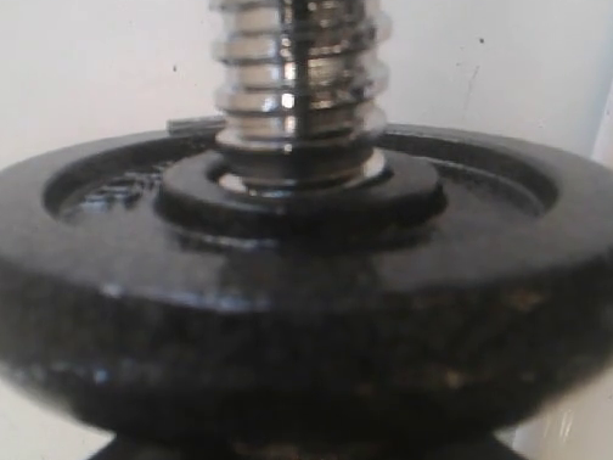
370 millimetres — is the point at <157, 18> closer than that to the camera? Yes or no? yes
Which is at less depth: the point at <231, 379> or the point at <487, 108>? the point at <231, 379>
What's the depth to the point at <500, 127>? No need to be exact. Spell it out. one hundred eighty-two millimetres
